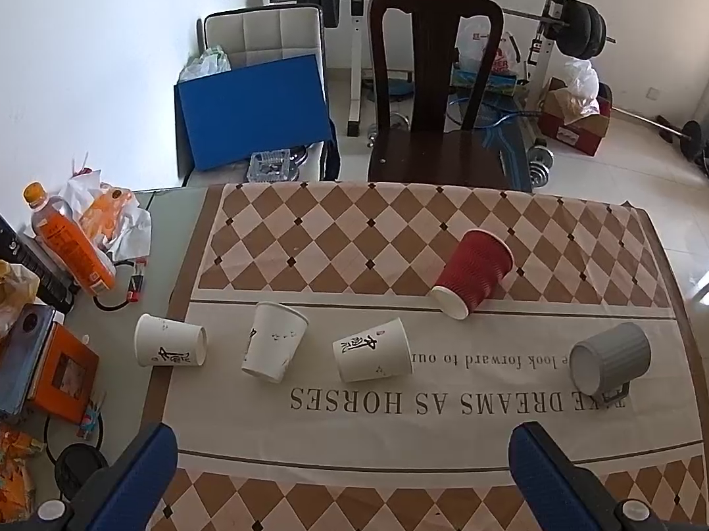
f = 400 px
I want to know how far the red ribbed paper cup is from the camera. Approximately 529 millimeters.
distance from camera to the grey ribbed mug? Approximately 439 millimeters.
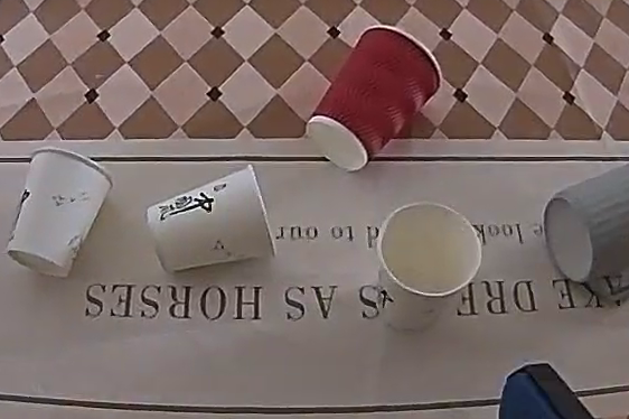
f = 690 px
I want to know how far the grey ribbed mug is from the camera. Approximately 475 millimeters.
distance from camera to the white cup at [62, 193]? Approximately 542 millimeters.
